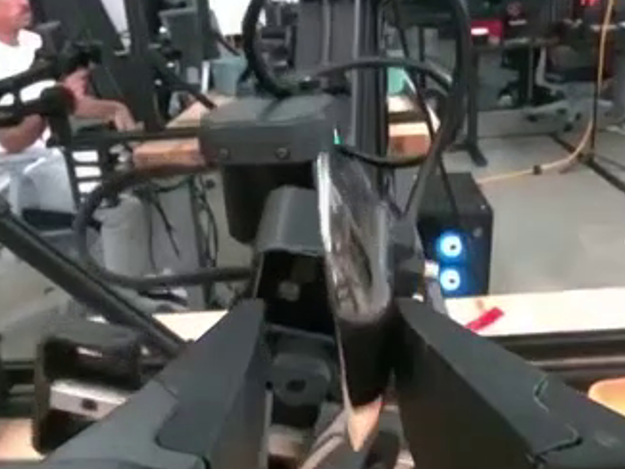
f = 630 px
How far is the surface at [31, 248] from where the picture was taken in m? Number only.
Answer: 0.52
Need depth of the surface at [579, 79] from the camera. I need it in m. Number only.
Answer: 4.37
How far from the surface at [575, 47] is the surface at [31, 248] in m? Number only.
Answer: 4.00
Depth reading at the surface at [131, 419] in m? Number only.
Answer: 0.06
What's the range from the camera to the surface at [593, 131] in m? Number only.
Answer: 4.14
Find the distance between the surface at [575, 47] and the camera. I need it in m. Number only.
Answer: 3.87
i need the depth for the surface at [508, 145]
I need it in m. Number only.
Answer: 4.37
